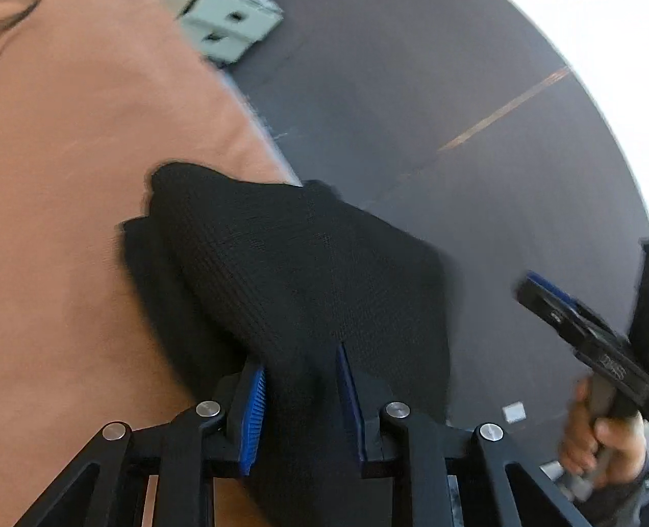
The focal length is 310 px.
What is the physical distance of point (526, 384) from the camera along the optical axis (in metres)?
0.947

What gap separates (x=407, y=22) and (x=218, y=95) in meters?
0.900

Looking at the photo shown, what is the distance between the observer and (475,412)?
106.7cm

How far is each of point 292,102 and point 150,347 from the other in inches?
44.64

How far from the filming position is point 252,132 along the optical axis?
1.060 ft

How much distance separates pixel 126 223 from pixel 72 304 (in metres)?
0.058

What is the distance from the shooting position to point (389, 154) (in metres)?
0.982

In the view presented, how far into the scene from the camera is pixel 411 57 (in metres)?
0.853

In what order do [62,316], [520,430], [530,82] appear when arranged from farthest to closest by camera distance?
[520,430], [530,82], [62,316]

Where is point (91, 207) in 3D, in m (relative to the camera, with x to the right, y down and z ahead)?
(-0.143, -0.036, 0.154)

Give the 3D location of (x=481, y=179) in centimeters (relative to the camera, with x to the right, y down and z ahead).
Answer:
(49.1, -26.0, 86.9)

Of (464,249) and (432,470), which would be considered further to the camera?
(464,249)

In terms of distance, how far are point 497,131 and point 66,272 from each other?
1.040 meters

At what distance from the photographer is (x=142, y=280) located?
14.7 centimetres

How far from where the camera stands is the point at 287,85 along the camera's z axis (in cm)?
106.5

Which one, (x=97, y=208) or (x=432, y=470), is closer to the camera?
(x=432, y=470)

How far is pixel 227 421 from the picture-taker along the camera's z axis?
7.3 cm

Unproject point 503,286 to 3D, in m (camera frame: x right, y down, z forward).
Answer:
(0.592, 0.072, 0.920)

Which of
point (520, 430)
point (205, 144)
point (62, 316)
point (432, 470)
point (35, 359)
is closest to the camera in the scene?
point (432, 470)

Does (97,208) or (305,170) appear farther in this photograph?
(305,170)

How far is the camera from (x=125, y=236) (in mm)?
154

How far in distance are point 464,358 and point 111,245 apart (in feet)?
3.786
